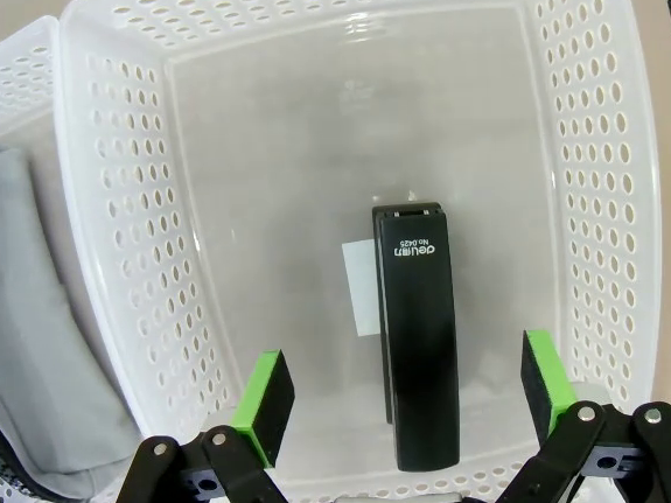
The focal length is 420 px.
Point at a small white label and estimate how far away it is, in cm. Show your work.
Location: (363, 290)
Edges: (357, 241), (366, 335)
Apparent size = √((366 - 357)² + (335 - 241)²) = 94 px
Physical size ≈ 5.0 cm
Depth = focal length × physical size / apparent size = 420 × 5.0 / 94 = 22.3 cm
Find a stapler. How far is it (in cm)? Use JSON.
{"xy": [417, 337], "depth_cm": 16.7}
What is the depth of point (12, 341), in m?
0.17
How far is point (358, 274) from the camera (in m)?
0.21
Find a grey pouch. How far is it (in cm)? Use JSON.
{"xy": [34, 333], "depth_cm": 18.2}
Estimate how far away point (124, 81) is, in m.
0.16
